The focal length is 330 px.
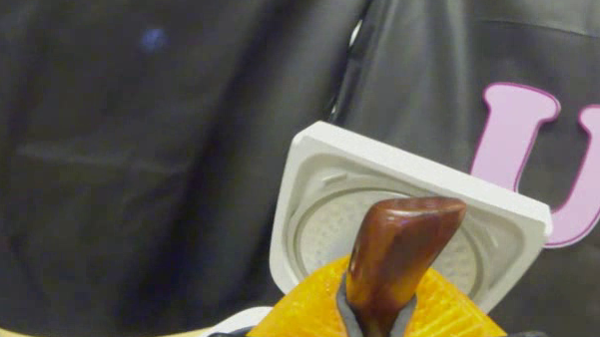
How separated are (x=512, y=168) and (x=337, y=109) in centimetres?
35.9

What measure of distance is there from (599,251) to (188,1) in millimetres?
789

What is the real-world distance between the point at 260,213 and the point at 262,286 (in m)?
0.191

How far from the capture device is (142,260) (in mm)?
525

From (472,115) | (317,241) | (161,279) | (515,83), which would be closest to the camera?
(317,241)

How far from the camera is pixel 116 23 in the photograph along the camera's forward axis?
39.3 cm

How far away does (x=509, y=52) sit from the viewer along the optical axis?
0.435 m

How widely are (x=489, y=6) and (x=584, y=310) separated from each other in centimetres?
65.9

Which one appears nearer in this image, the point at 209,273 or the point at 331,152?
the point at 331,152

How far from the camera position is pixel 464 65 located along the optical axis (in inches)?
19.73

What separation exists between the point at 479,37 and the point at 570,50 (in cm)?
18.2

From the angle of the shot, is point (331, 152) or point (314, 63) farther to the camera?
point (314, 63)

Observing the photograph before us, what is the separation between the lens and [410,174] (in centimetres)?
20.7

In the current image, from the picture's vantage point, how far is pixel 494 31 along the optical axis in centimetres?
45.4

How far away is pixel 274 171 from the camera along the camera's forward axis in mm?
577

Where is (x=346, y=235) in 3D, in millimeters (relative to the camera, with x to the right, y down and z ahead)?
(36, 63, 253)

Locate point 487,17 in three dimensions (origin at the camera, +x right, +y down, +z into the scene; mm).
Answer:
(344, -322, 463)

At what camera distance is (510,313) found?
39.4 centimetres

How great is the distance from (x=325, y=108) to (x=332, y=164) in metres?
0.402

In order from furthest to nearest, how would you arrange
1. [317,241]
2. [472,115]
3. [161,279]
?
[161,279] > [472,115] > [317,241]

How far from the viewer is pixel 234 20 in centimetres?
49.3

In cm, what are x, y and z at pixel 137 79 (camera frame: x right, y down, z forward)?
(-26.8, -14.4, 44.6)

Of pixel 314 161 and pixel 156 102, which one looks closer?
pixel 314 161
